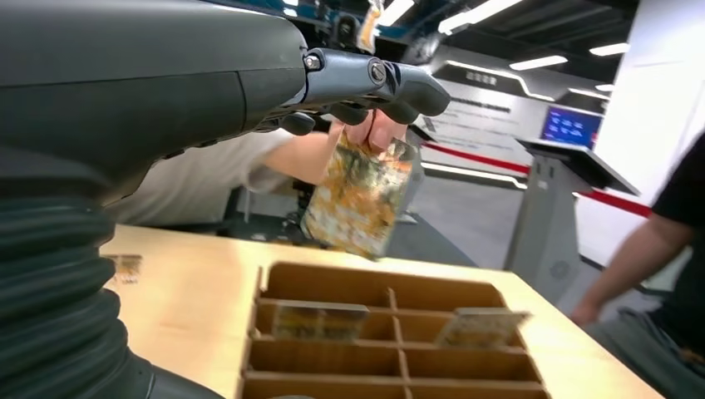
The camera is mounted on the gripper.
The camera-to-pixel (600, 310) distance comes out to 0.844 metres.
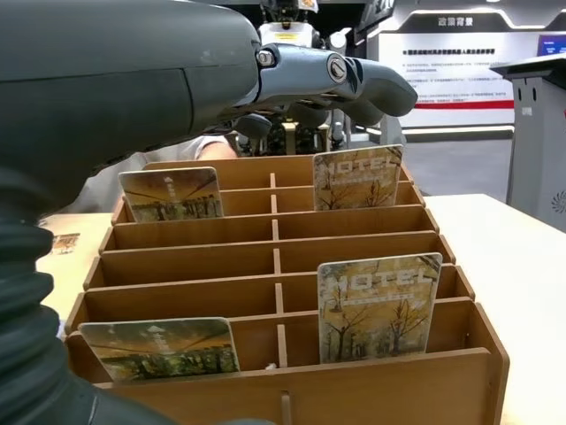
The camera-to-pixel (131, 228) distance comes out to 0.204 metres.
